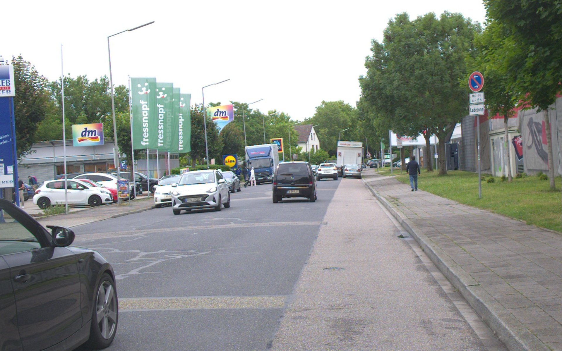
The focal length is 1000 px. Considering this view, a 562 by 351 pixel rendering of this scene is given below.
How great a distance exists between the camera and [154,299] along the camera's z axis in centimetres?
1129

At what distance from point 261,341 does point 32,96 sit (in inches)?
1459

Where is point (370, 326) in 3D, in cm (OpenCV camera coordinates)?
(85, 142, 928)

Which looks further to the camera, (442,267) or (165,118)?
(165,118)

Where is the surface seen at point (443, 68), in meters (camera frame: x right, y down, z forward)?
(9.73, -6.12, 59.54)

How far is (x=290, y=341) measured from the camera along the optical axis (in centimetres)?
849

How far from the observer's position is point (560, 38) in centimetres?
2148

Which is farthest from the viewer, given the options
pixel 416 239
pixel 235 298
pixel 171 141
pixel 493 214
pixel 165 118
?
pixel 171 141

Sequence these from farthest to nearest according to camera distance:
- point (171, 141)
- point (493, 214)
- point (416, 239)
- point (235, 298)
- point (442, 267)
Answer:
point (171, 141) > point (493, 214) > point (416, 239) > point (442, 267) > point (235, 298)

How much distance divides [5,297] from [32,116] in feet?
126

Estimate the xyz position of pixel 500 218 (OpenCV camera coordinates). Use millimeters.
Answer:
(4855, 1007, 22028)

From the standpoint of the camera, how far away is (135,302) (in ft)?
36.3

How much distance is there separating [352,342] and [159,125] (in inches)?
1904

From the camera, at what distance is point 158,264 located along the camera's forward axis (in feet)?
50.6

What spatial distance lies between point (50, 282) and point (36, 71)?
38923 mm

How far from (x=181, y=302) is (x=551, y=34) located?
36.9 feet

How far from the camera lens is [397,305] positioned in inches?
420

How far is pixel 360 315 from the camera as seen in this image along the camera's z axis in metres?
9.90

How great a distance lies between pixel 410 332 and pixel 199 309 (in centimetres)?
253

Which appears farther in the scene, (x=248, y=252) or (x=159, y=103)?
(x=159, y=103)

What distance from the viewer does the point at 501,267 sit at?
1267 cm

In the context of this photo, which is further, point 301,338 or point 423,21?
point 423,21

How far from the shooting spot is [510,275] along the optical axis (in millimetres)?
11843
